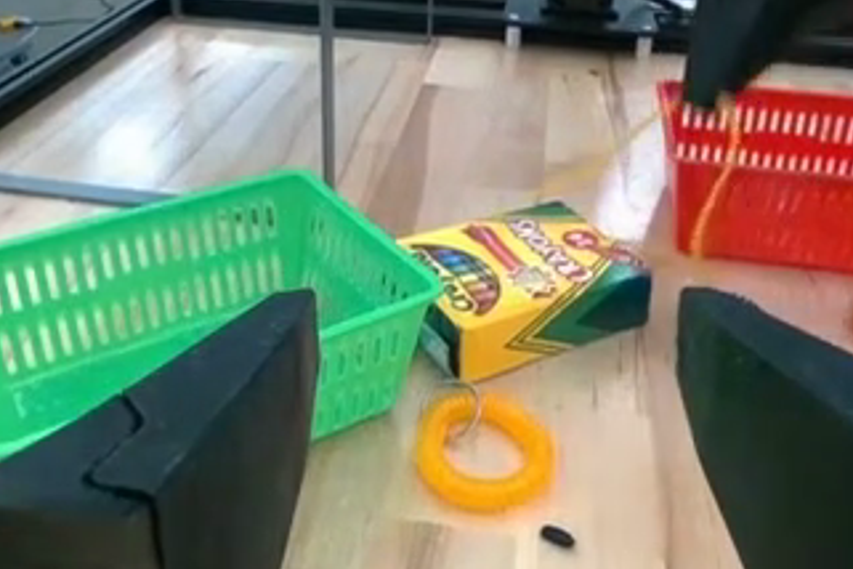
Input: Side offset from my fingertips to the green tray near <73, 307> (inches)? A rough figure will do. Answer in JSON. Count right as positive.
Output: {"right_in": -6}
Input: The gripper must shift which way to line up with the yellow crayon box near <543, 283>, left or right? Answer in JSON.
Output: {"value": "right"}
